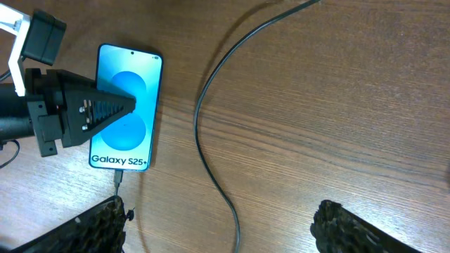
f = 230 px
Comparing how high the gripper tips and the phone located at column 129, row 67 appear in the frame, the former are lower.
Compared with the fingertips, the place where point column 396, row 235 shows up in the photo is lower.
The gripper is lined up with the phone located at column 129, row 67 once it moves 11.6 cm to the left and 2.1 cm up.
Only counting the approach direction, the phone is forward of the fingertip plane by 21.0 cm.
